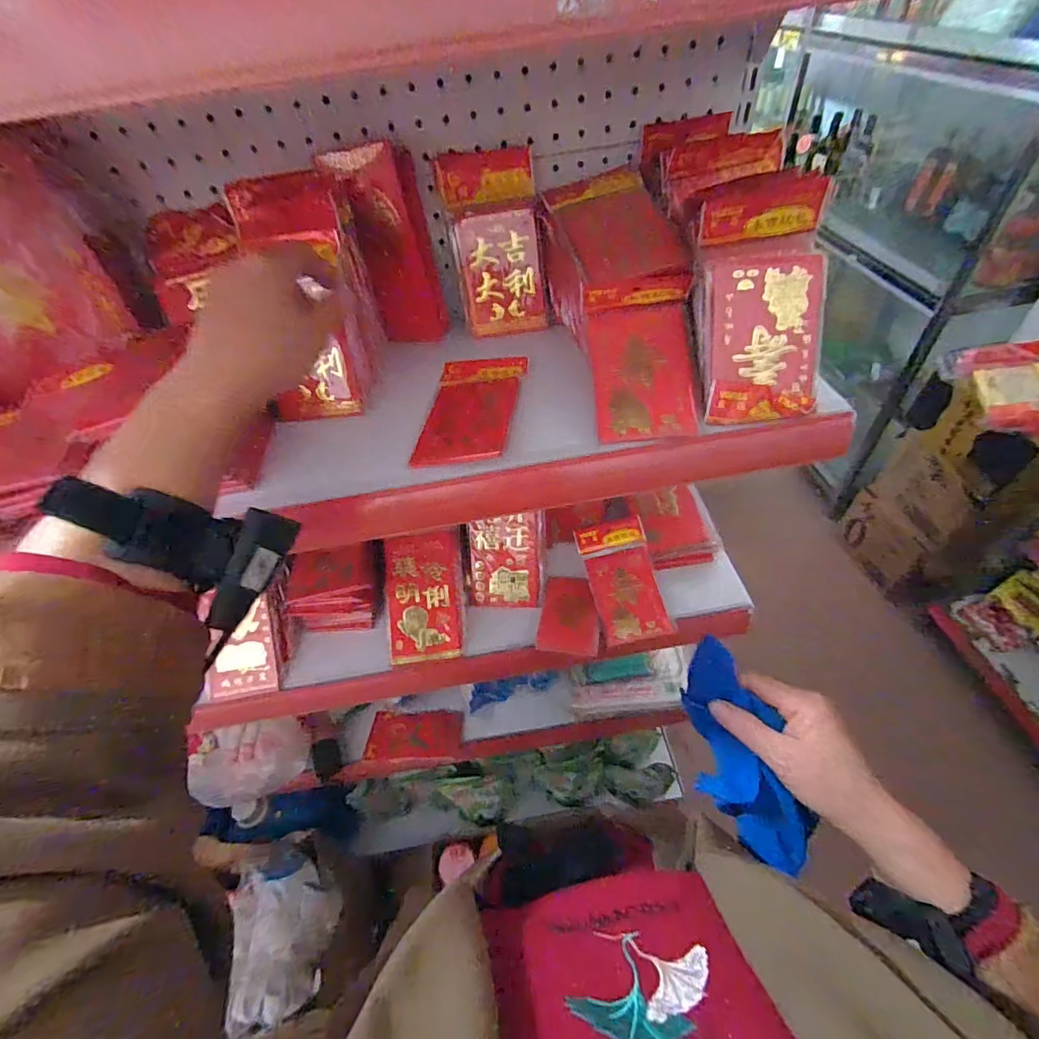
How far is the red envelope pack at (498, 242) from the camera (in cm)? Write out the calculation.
Edges: (480, 151), (503, 335)
Physical size: about 18.8 cm
Size in the image = sqrt((503 - 480)^2 + (335 - 151)^2) = 185 px
Focal length: about 490 px
Depth = focal length * physical size / size in the image = 490 * 18.8 / 185 = 49.8 cm
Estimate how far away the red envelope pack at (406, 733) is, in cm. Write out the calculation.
Edges: (368, 736), (462, 736)
Physical size: about 16.2 cm
Size in the image = 462 - 368 = 94 px
Depth = focal length * physical size / size in the image = 490 * 16.2 / 94 = 84.4 cm
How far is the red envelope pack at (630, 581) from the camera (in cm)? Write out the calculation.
Edges: (604, 521), (641, 642)
Physical size: about 15.9 cm
Size in the image = sqrt((641 - 604)^2 + (642 - 521)^2) = 127 px
Depth = focal length * physical size / size in the image = 490 * 15.9 / 127 = 61.3 cm
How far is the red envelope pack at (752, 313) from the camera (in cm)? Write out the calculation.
Edges: (761, 175), (754, 423)
Physical size: about 19.1 cm
Size in the image = sqrt((761 - 754)^2 + (423 - 175)^2) = 248 px
Depth = focal length * physical size / size in the image = 490 * 19.1 / 248 = 37.7 cm
